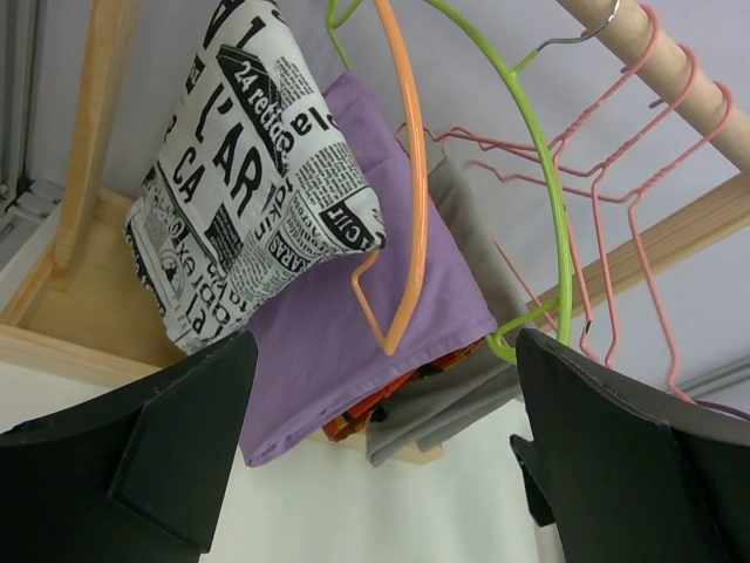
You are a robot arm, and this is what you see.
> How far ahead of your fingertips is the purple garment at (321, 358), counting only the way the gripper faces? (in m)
0.133
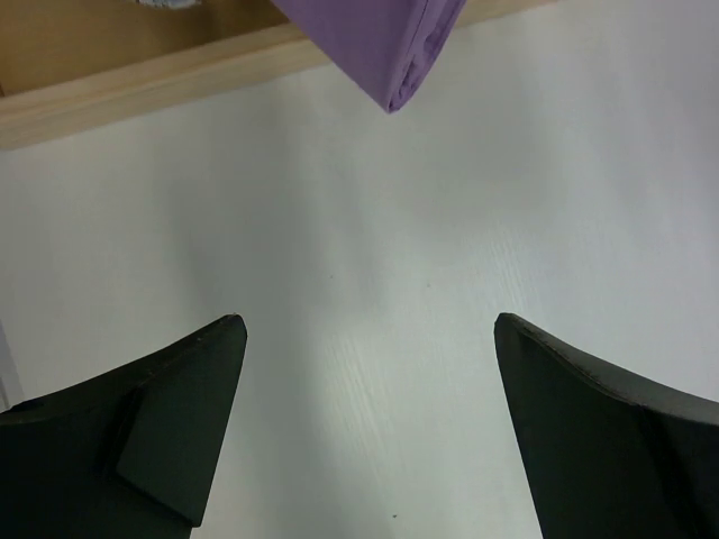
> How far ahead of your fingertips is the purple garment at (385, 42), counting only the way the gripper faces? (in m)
0.149
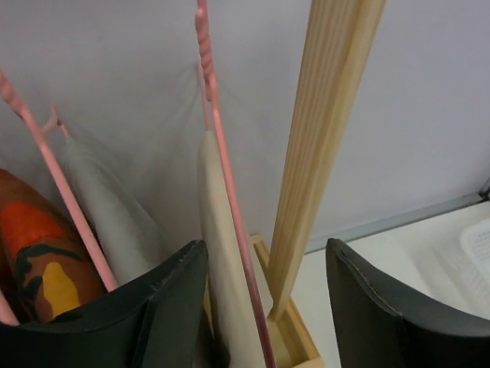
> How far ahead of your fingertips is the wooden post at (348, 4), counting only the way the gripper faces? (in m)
0.122
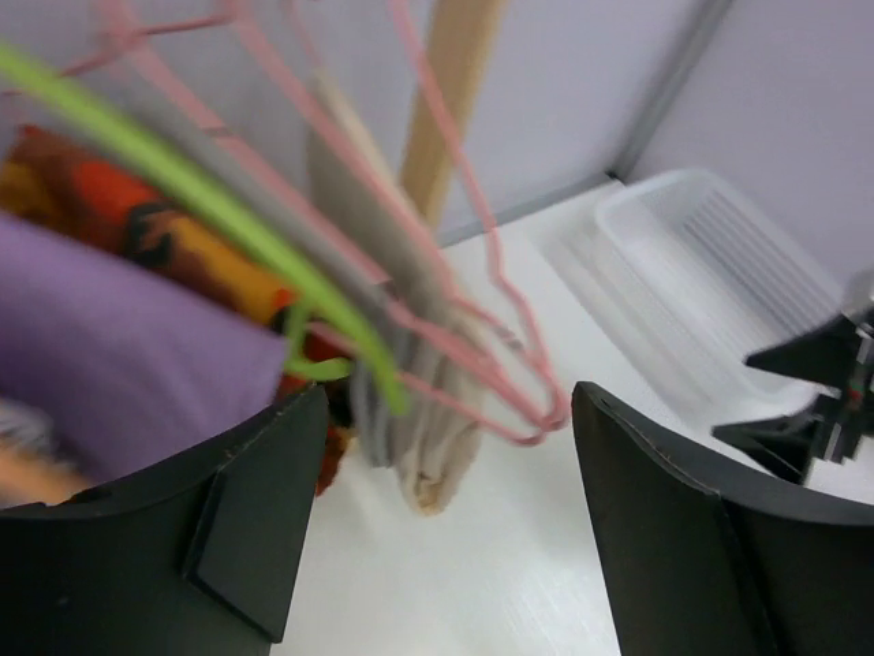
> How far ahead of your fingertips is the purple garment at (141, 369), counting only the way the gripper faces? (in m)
0.071
